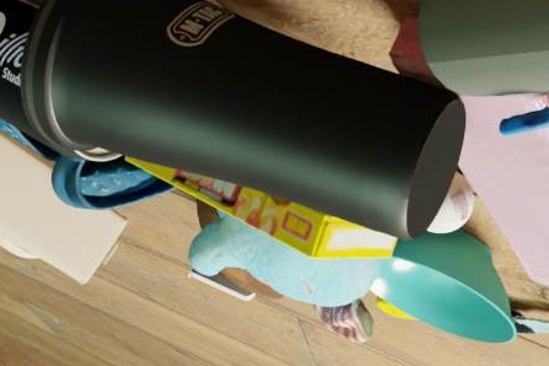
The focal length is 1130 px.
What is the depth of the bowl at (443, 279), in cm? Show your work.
Endpoints: (371, 287), (504, 287)
True span ≈ 9.3 cm
Apparent span = 504 − 371 = 133 px
Distance from the camera = focal length × true span / apparent span = 1130 × 9.3 / 133 = 79.0 cm
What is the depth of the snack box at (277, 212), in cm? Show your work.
Endpoints: (127, 161), (392, 252)
True span ≈ 15.9 cm
Apparent span = √((392 − 127)² + (252 − 161)²) = 280 px
Distance from the camera = focal length × true span / apparent span = 1130 × 15.9 / 280 = 64.2 cm
